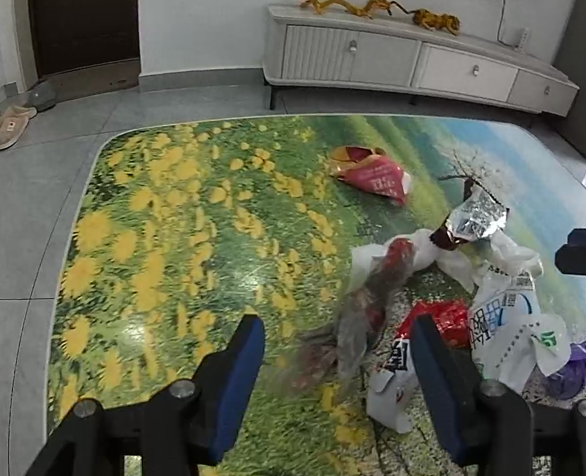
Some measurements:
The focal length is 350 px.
Q: Need depth of the spot at pixel (480, 3) from the camera.
A: Depth: 132 cm.
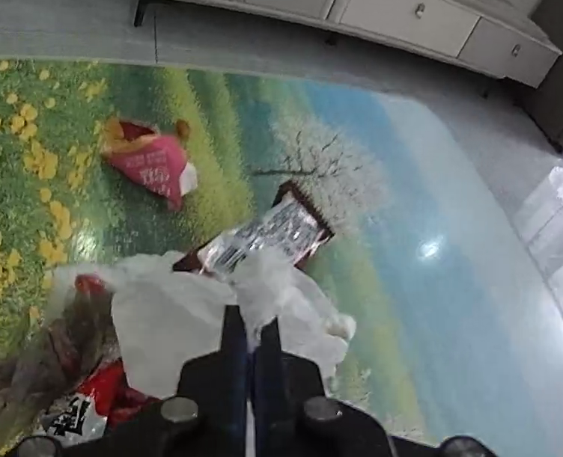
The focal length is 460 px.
Q: Need depth of the spot at pixel (455, 129) from the camera.
A: Depth: 156 cm.
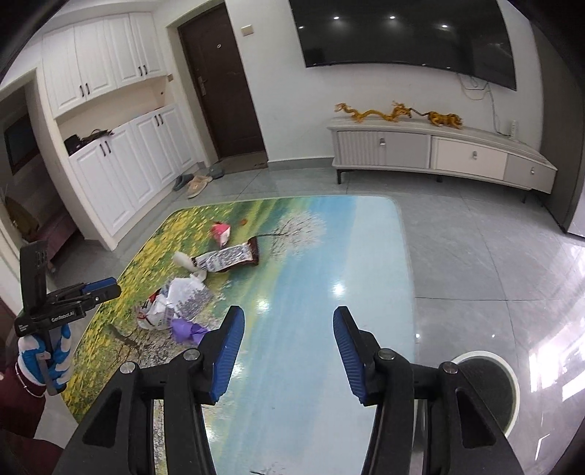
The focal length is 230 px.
Q: Need depth of the spot at pixel (404, 107) from the camera.
A: Depth: 106 cm.
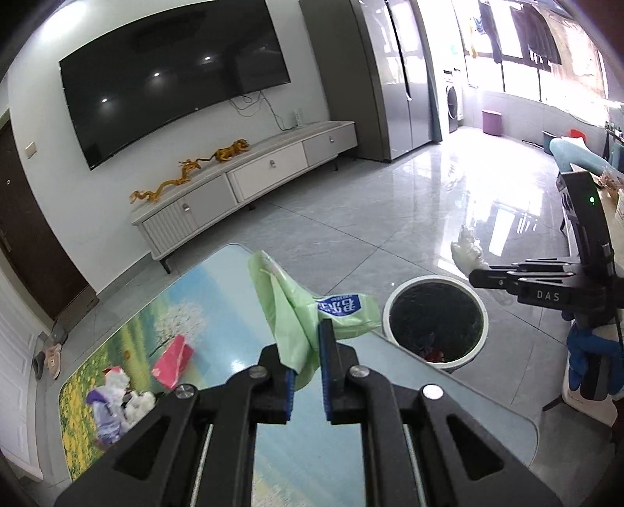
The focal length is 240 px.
Q: Need depth of the spot at pixel (171, 360) from the camera.
A: Depth: 25 cm.
